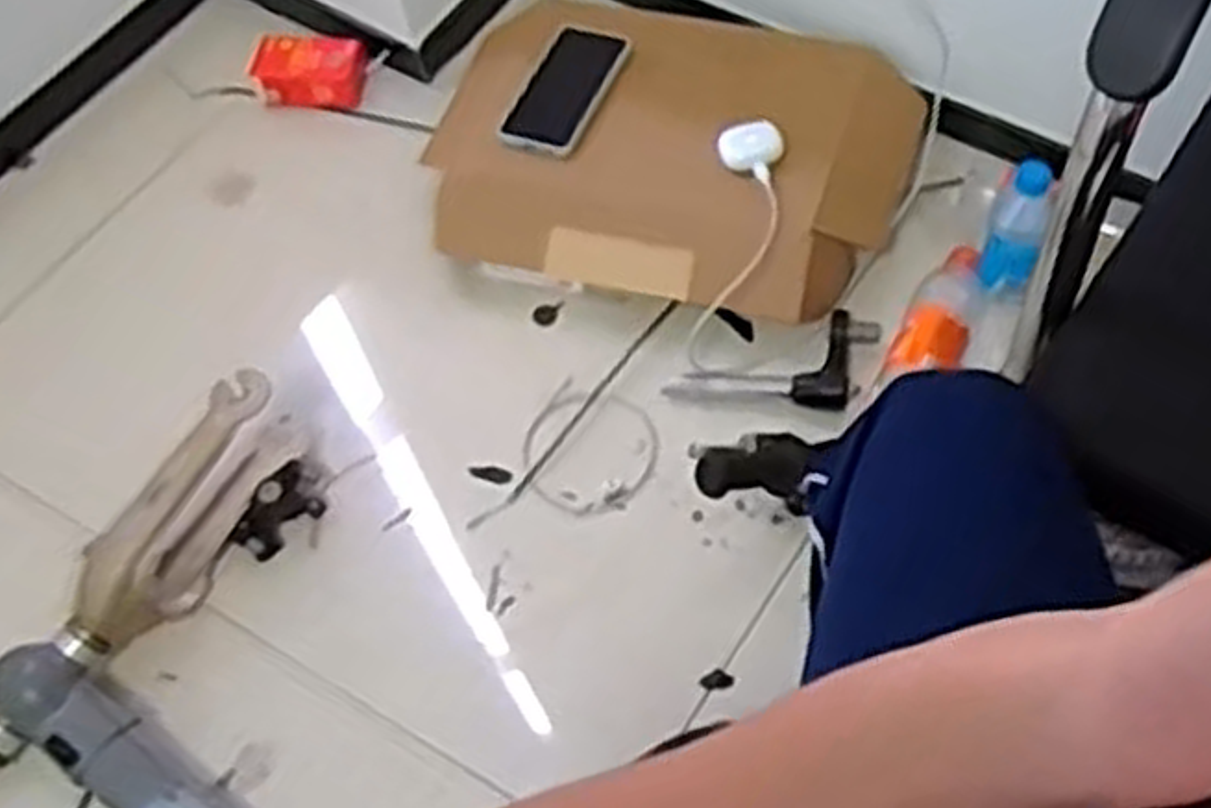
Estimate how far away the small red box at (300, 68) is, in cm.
151.1
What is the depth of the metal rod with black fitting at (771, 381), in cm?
128.7
